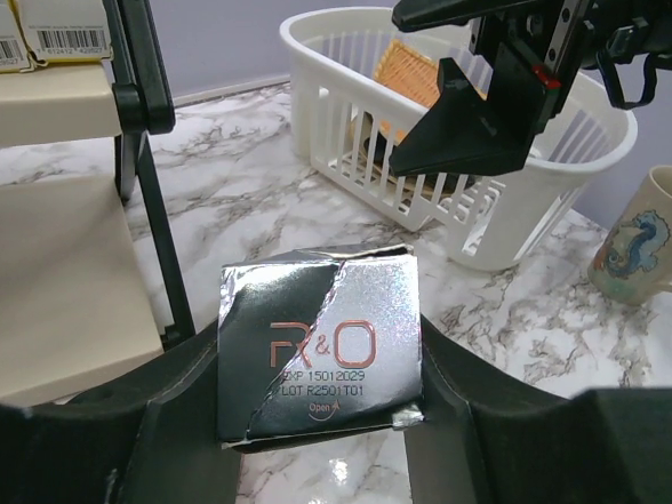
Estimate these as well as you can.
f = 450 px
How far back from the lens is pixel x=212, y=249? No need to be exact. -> It's roughly 47 cm from the lens.
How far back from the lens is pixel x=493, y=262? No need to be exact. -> It's roughly 48 cm from the lens.
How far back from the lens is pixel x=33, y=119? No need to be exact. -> It's roughly 20 cm from the lens.
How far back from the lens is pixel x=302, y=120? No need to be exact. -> It's roughly 57 cm from the lens.
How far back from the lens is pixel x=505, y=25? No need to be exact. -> It's roughly 26 cm from the lens.
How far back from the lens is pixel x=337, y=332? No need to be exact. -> It's roughly 10 cm from the lens.
